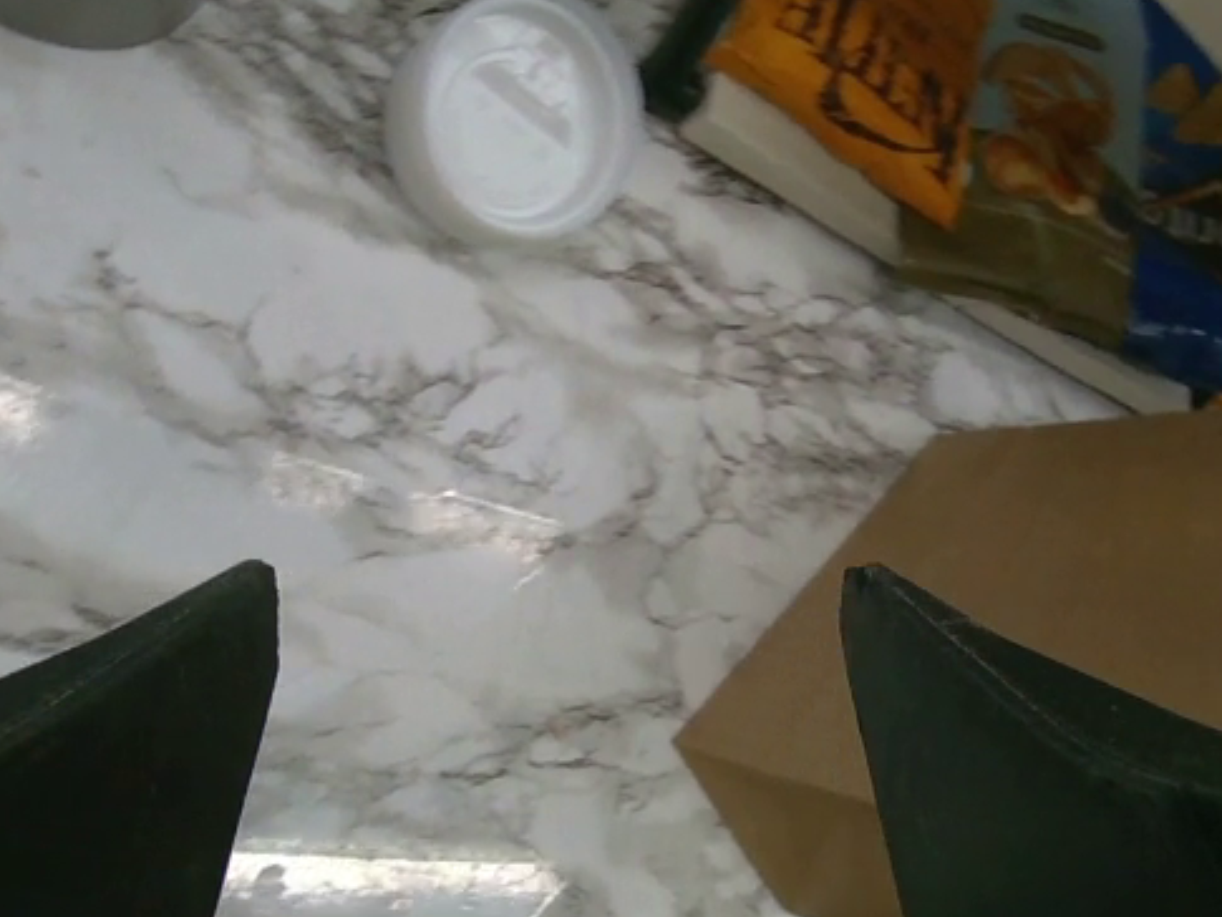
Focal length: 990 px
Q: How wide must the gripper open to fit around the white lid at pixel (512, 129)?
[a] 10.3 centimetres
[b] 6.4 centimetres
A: a
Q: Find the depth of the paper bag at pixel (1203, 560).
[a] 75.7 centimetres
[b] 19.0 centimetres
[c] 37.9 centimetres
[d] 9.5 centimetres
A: c
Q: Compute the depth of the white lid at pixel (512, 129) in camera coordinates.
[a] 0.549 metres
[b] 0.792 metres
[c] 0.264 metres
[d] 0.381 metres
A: d
